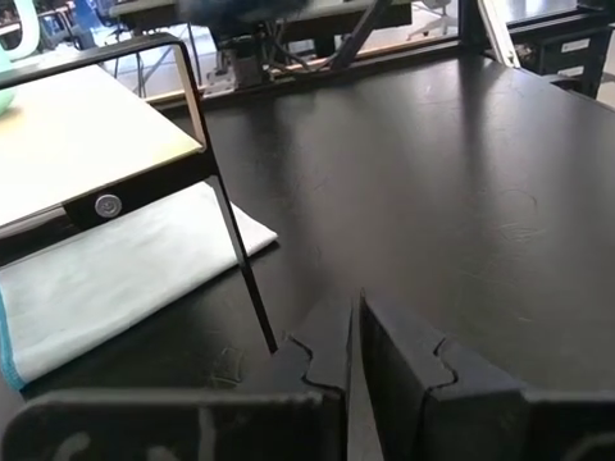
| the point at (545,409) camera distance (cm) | 3.5 |
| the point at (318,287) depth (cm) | 28.0 |
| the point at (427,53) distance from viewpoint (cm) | 65.4 |
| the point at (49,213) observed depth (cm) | 12.0 |
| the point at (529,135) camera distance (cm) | 39.8 |
